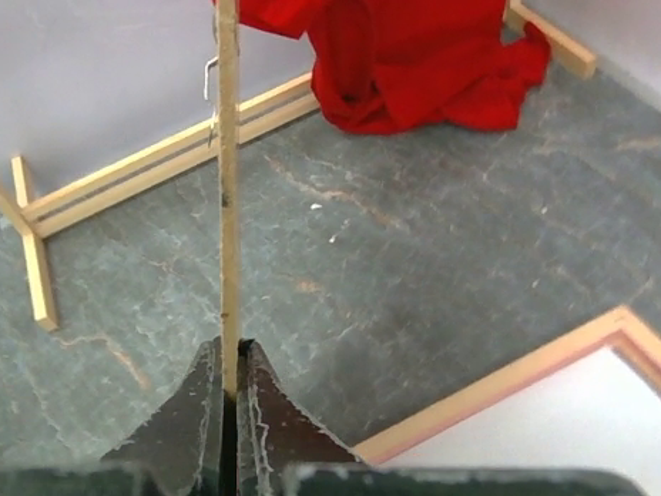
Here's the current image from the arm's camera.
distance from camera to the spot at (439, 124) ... 66 centimeters
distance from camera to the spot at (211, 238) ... 61 centimeters
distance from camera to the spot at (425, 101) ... 64 centimeters
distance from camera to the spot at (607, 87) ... 65 centimeters
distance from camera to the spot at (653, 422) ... 44 centimeters
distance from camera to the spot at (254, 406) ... 10 centimeters
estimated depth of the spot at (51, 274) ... 62 centimeters
